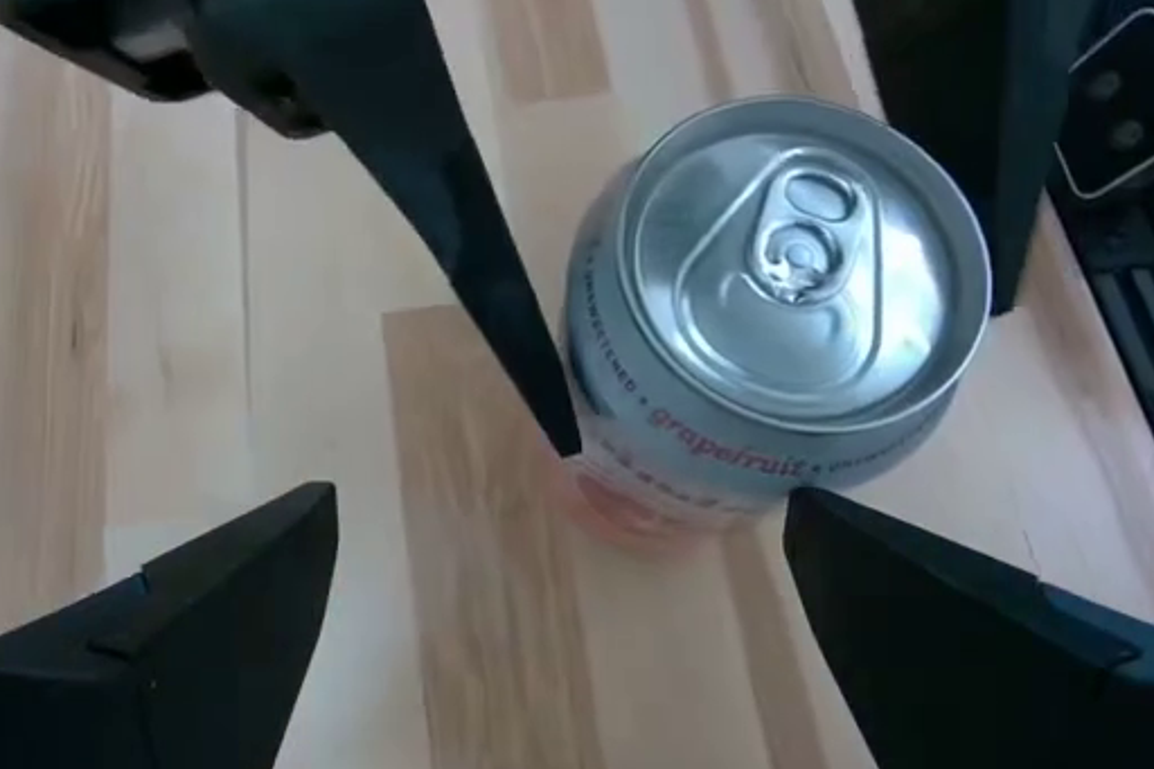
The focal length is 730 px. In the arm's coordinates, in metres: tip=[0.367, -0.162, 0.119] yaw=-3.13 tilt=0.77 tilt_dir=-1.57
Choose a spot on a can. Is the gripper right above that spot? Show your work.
Can: at (778, 251)
Going straight down, the gripper lands at: (533, 617)
Gap right in the image: about 0.031 m
Gap up in the image: about 0.036 m
Image right, in the arm's axes = (cos(yaw), sin(yaw)) = (cos(-3.13), sin(-3.13)) = (-1.000, -0.012)
Image up, in the arm's axes = (-sin(yaw), cos(yaw)) = (0.012, -1.000)
Move = gap right * image right + gap up * image up = 0.031 * (-1.000, -0.012) + 0.036 * (0.012, -1.000) = (-0.031, -0.036) m
Goal = tip + move = (0.367, -0.162) + (-0.031, -0.036) = (0.336, -0.198) m
Length of the move = sqrt((-0.031)^2 + (-0.036)^2) = 0.048 m
Lined up (within 0.02 m)? 0.048 >= 0.02, so no
